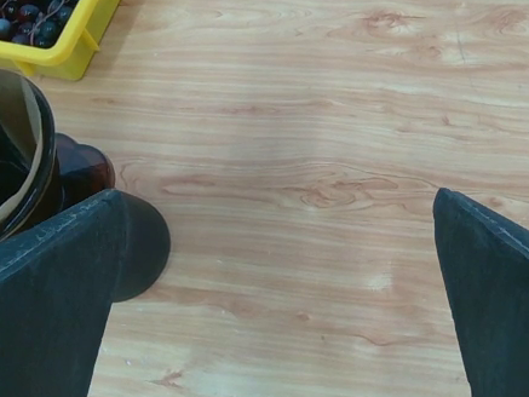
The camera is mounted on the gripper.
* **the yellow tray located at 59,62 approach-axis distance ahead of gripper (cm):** 27.7
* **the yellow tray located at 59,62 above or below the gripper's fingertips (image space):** above
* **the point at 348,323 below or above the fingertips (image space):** below
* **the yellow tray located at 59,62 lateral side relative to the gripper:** left
